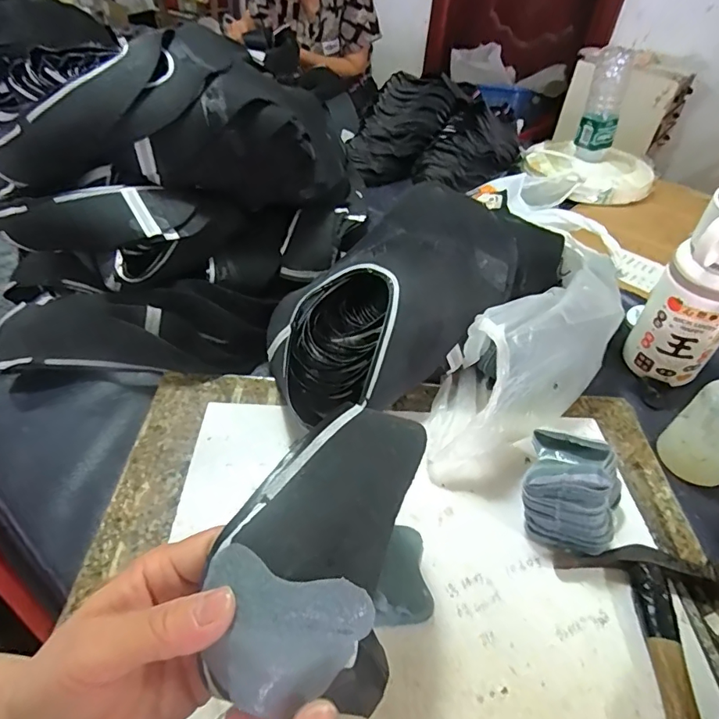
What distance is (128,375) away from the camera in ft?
1.648

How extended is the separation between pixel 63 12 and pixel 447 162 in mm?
776

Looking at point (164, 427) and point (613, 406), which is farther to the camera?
point (613, 406)

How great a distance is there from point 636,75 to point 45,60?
71.42 inches

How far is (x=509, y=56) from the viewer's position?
233.6 cm

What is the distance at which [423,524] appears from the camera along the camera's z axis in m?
0.396

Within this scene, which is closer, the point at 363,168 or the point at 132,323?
the point at 132,323

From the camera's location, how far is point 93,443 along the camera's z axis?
456mm

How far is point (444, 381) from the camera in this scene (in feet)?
1.636

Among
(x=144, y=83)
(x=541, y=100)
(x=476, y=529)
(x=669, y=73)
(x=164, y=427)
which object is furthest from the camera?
(x=541, y=100)

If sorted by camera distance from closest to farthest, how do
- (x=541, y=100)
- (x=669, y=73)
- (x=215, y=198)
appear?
(x=215, y=198), (x=669, y=73), (x=541, y=100)

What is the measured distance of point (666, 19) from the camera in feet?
6.196

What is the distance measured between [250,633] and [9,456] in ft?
1.236

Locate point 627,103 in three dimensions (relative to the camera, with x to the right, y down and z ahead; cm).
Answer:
(93.6, -89.5, 168.1)

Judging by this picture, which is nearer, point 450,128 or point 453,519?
point 453,519

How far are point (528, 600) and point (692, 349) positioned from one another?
321mm

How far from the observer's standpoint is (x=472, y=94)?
3.812 ft

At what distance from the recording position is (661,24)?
6.261 ft

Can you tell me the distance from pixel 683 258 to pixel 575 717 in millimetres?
394

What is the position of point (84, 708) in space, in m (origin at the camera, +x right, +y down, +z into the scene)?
(-0.105, 0.134, 0.184)

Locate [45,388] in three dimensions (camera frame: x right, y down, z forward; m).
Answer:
(-0.320, 0.030, 0.489)

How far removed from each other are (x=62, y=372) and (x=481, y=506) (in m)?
0.430

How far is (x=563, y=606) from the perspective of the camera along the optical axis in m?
0.357
